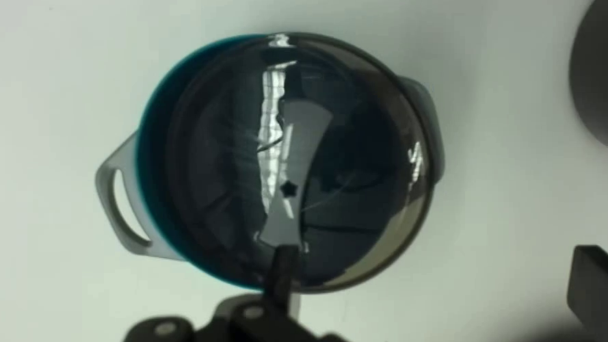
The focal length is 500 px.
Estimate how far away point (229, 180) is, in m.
0.205
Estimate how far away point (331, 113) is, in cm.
19.3
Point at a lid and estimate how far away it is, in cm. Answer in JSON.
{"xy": [298, 161], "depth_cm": 19.7}
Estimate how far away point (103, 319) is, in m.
0.338
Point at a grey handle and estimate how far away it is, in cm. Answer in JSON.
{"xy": [156, 248], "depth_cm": 22.8}
